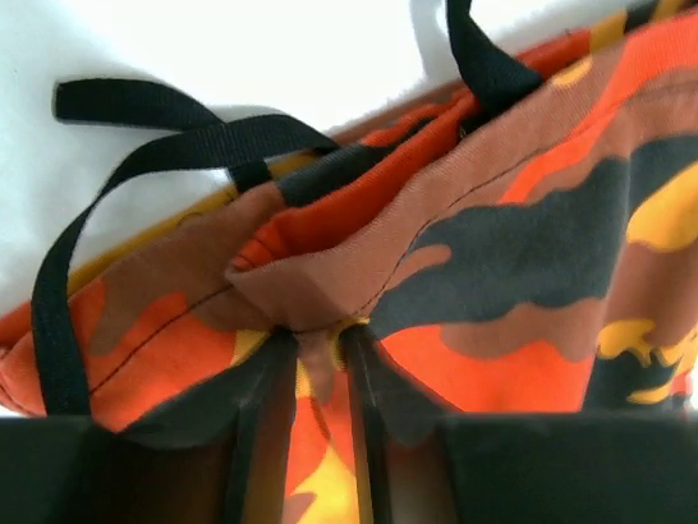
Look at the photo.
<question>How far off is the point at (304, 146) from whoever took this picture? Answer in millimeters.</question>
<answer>128 mm</answer>
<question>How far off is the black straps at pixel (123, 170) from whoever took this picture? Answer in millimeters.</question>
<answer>118 mm</answer>
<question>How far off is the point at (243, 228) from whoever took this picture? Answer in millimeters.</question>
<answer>127 mm</answer>
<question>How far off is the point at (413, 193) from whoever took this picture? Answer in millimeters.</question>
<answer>129 mm</answer>
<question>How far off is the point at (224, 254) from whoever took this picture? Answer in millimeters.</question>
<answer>128 mm</answer>
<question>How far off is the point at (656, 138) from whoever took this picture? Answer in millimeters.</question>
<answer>155 mm</answer>
